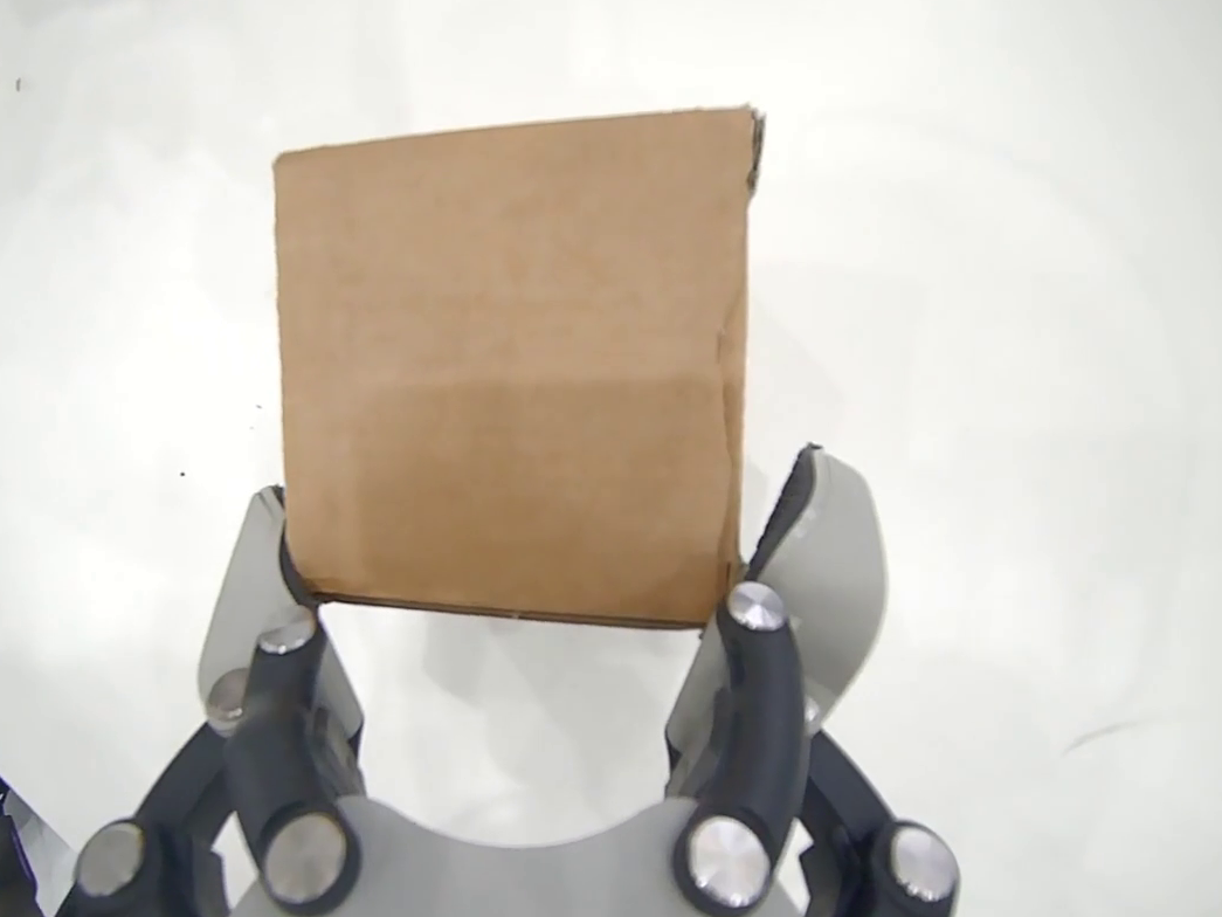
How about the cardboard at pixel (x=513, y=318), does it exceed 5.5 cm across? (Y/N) Y
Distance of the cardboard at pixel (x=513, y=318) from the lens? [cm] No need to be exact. Seen from the camera, the cardboard at pixel (x=513, y=318) lies at a depth of 9 cm.
